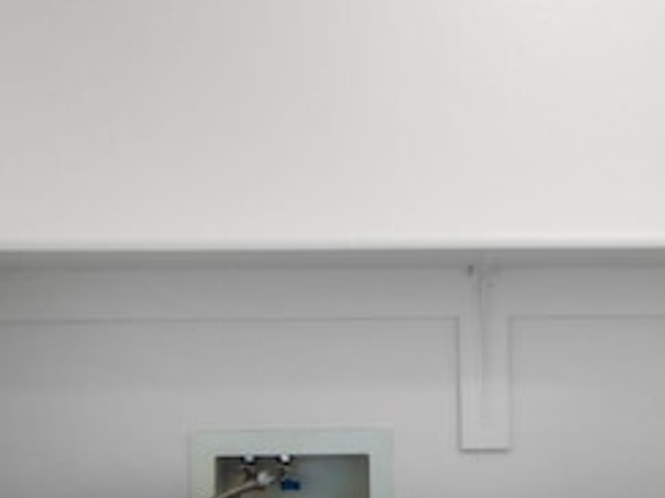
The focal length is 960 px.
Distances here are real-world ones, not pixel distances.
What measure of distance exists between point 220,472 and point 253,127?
0.59 metres

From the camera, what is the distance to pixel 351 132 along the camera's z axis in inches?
66.5

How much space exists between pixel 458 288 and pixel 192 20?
0.63 metres

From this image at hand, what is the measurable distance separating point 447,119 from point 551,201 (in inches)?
8.8

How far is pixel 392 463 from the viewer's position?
1612mm

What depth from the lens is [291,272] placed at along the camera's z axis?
65.3 inches

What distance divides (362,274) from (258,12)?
0.48 m

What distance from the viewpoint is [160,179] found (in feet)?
5.68

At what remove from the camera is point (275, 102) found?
1.71m

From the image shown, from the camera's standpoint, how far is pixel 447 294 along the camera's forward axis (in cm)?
162

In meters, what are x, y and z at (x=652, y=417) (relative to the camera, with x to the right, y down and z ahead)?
(0.55, 0.29, 1.57)

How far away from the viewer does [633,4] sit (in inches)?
64.7

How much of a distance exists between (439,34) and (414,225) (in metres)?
0.33

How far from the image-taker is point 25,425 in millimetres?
1726

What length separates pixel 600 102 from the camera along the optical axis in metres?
1.63

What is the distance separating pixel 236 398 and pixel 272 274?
0.22 meters

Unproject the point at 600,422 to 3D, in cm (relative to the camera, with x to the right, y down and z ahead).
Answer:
(46, 30, 158)

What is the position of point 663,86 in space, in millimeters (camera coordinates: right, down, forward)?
(564, -279, 1618)
